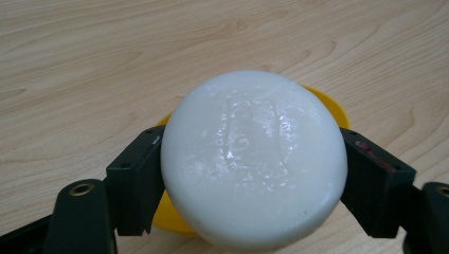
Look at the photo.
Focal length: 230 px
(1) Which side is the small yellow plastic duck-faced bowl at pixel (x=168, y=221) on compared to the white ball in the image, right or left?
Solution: Left
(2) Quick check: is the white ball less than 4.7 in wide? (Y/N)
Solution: Y
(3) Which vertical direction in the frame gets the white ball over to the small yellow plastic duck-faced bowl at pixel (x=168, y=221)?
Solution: Down
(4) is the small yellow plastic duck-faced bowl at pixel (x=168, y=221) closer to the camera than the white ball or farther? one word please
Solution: Farther
